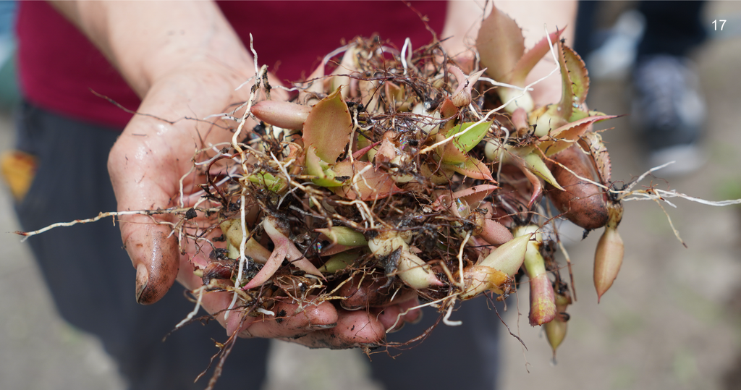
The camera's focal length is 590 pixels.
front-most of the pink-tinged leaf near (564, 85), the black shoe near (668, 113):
pink-tinged leaf
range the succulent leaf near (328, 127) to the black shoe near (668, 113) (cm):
67.3
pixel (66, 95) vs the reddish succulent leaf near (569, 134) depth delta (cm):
10.9
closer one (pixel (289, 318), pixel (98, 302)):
pixel (289, 318)
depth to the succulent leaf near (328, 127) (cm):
26.8
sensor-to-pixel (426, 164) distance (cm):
28.3
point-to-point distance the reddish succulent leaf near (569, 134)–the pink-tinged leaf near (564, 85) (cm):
2.7
